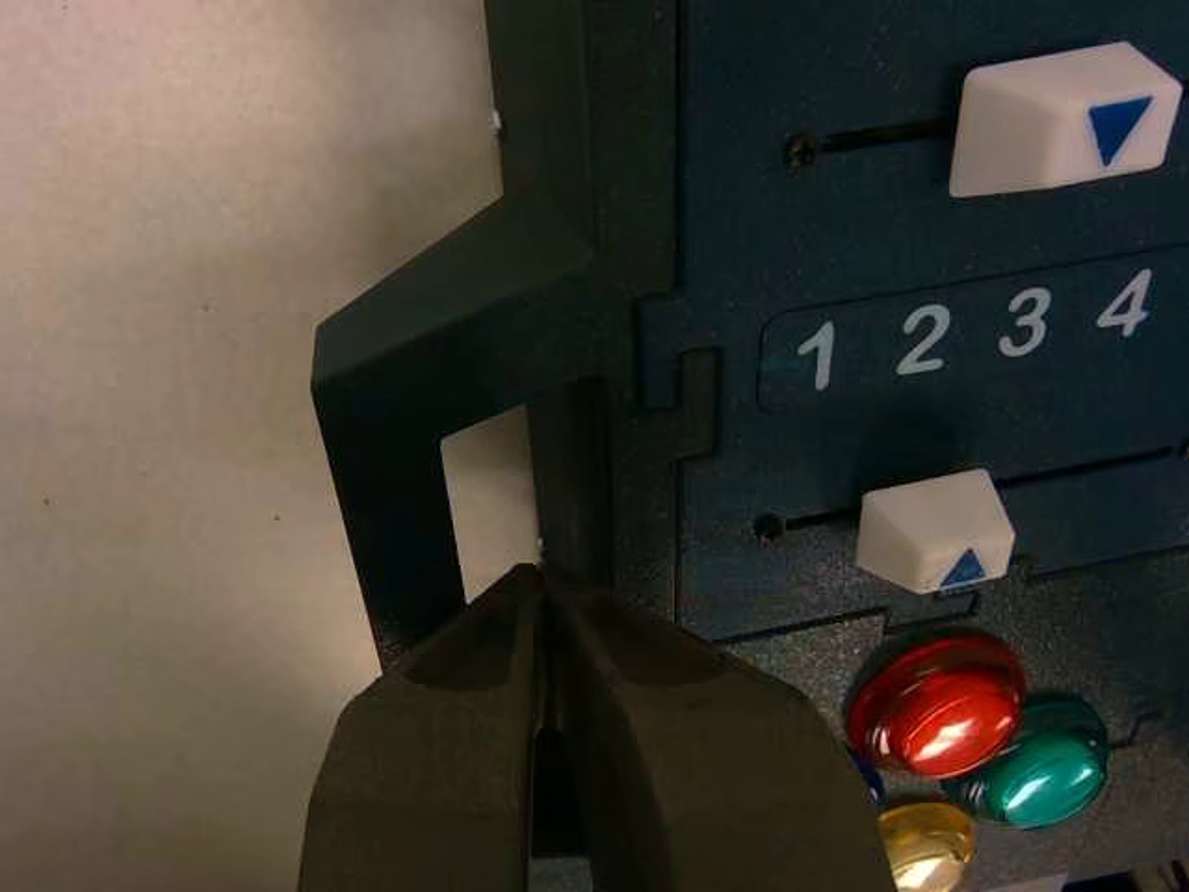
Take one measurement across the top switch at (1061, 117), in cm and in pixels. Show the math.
Real size ≈ 1.5 cm
Edges: (1050, 56), (1073, 182)
Size in the image = √((1073 - 1050)² + (182 - 56)²) = 128 px
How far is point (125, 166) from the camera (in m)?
0.157
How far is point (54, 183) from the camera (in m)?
0.157
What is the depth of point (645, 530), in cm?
11.9
